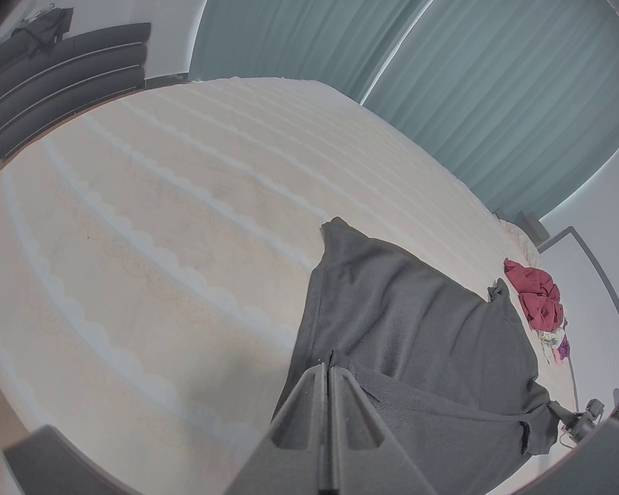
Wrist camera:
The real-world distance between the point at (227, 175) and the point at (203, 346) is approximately 0.193 m.
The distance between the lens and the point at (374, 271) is 0.214 m.
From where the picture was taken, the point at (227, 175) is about 0.234 m away.
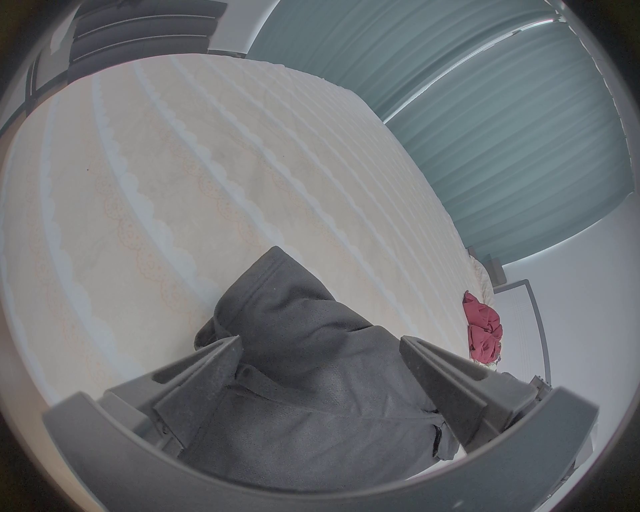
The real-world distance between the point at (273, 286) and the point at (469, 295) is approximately 0.826 m.
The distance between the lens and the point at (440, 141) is 1.015 m.
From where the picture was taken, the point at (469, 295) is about 0.586 m away.
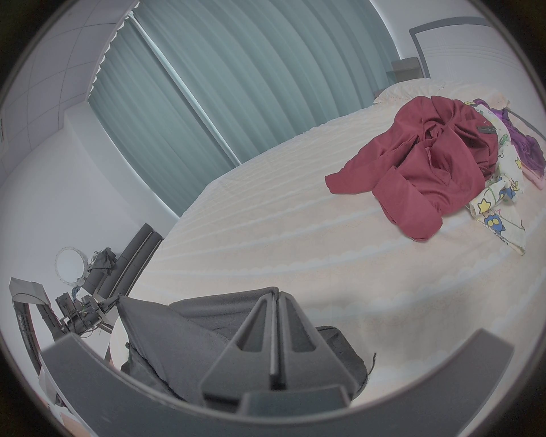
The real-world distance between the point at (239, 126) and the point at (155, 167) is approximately 1.384 m.
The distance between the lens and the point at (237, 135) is 1.307 m.
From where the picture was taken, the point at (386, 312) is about 0.122 m away.
